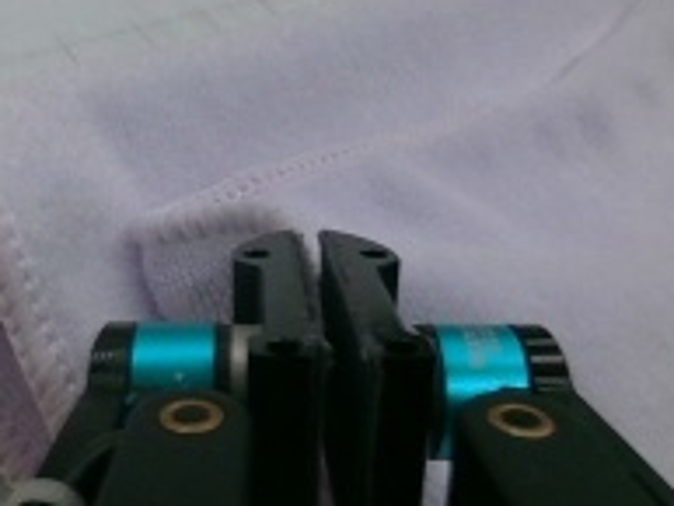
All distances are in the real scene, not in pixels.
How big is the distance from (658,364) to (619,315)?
1.1 centimetres

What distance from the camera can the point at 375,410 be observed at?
0.254 feet

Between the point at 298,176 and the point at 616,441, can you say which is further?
the point at 298,176

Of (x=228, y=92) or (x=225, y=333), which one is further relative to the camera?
(x=228, y=92)

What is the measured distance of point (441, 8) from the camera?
20.4cm

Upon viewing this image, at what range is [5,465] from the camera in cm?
8.7

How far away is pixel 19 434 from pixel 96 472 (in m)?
0.025

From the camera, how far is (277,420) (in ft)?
0.253

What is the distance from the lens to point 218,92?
0.148 m

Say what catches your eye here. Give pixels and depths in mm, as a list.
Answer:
- hemmed cloth [543,141]: 187 mm

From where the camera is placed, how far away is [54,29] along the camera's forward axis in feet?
0.506

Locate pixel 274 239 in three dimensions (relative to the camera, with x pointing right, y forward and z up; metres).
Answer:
(-0.009, 0.102, 0.002)

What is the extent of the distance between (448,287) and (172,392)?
70 millimetres

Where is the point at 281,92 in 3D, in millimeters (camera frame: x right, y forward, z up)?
(-12, 162, 34)

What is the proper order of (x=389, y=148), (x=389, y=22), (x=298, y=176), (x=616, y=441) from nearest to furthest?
(x=616, y=441), (x=298, y=176), (x=389, y=148), (x=389, y=22)

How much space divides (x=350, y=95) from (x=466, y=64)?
0.043 metres

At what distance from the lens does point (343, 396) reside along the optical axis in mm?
84

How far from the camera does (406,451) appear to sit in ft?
0.258
